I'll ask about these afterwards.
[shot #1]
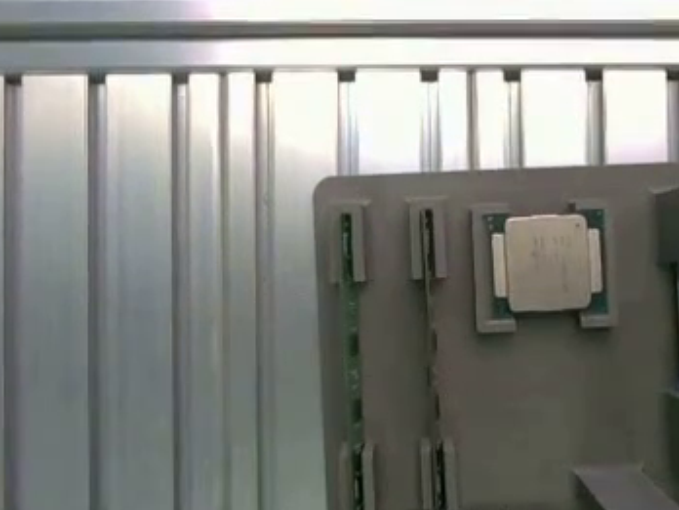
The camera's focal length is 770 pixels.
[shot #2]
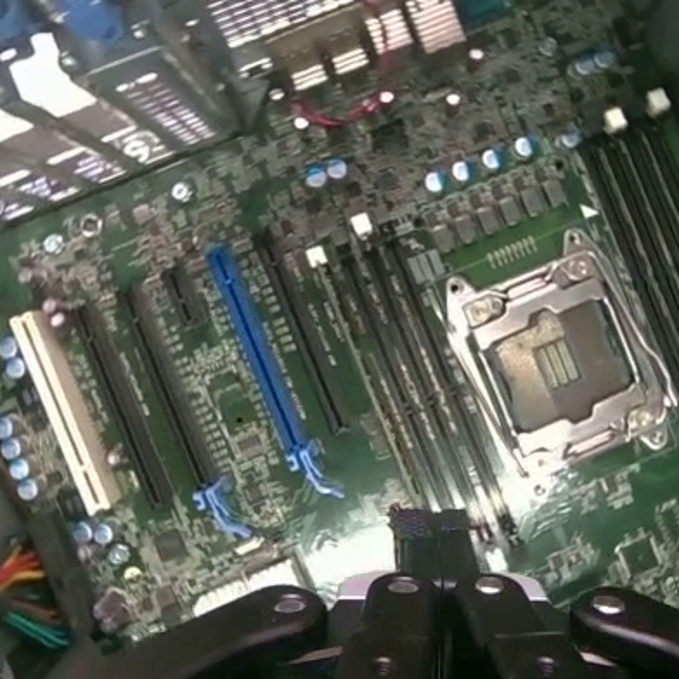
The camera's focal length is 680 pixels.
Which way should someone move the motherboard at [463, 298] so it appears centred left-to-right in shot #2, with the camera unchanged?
Left.
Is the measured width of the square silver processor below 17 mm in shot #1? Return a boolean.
False
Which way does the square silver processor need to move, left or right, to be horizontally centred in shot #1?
Left.
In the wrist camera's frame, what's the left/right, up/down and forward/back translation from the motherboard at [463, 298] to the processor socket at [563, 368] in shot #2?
Right: 44 mm, down: 31 mm, forward: 2 mm.
